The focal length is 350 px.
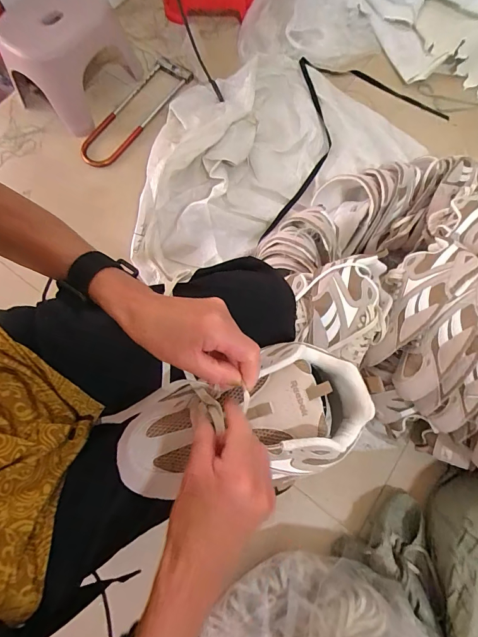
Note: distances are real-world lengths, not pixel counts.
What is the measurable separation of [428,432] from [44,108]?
4.042ft

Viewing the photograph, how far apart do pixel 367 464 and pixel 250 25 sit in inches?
48.11

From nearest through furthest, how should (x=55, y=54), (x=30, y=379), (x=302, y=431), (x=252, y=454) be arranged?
(x=252, y=454)
(x=302, y=431)
(x=30, y=379)
(x=55, y=54)

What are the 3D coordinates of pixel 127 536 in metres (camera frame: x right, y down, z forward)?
(-0.127, 0.248, 0.410)

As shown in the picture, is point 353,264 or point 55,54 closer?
point 353,264

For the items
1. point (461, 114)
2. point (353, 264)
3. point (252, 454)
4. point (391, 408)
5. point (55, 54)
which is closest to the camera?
point (252, 454)

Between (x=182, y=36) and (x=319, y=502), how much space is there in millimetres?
1274

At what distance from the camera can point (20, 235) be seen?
11.46 inches

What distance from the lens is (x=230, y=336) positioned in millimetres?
266

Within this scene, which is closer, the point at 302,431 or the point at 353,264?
the point at 302,431

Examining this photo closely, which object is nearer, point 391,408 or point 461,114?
point 391,408

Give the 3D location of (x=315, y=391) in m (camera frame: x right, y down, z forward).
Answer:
(0.075, 0.071, 0.346)

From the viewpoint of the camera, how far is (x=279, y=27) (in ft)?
3.433

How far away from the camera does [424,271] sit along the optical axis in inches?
22.17

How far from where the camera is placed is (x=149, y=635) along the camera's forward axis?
0.760ft

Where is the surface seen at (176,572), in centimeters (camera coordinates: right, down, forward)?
(-4.1, 16.8, 23.9)

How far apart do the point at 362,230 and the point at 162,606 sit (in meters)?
0.718

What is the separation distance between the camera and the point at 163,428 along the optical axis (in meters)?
0.343

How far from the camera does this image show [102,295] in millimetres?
283

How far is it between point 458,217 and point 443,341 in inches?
9.20

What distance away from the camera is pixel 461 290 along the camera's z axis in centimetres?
52.7

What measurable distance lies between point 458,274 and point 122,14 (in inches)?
48.60

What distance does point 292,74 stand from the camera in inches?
37.45
